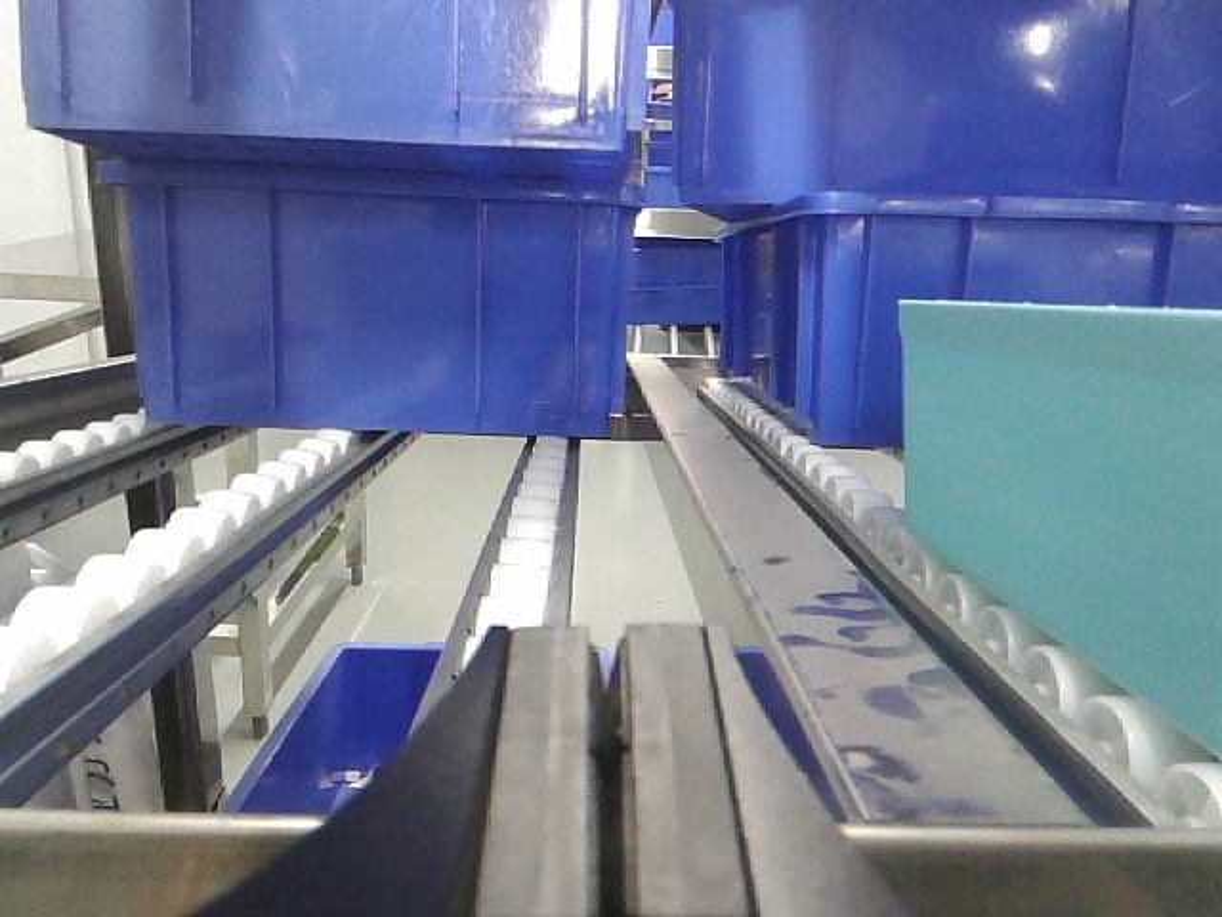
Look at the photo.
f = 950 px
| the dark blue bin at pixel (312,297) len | 313 mm |
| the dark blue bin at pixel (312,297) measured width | 164 mm |
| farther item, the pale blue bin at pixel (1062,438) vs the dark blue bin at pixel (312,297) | the dark blue bin |
